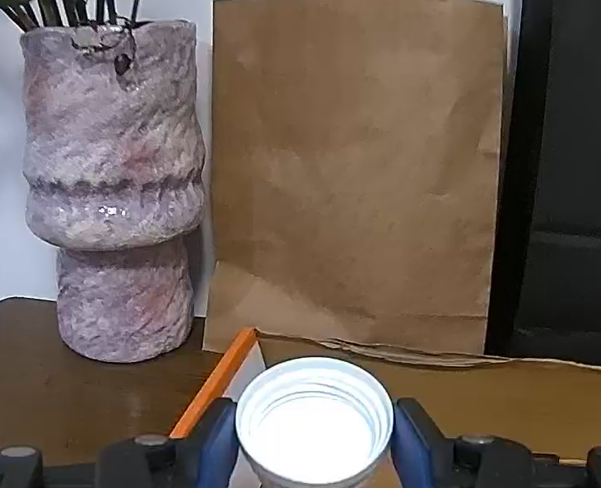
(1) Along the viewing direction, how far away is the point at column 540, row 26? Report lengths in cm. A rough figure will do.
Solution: 34 centimetres
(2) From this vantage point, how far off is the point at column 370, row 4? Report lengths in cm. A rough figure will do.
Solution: 39 centimetres
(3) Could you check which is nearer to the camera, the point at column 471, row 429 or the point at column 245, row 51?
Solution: The point at column 471, row 429
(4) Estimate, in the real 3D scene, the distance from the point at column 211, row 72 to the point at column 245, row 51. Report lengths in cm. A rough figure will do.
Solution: 5 centimetres
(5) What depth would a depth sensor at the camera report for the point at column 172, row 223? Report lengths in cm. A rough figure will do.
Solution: 41 centimetres
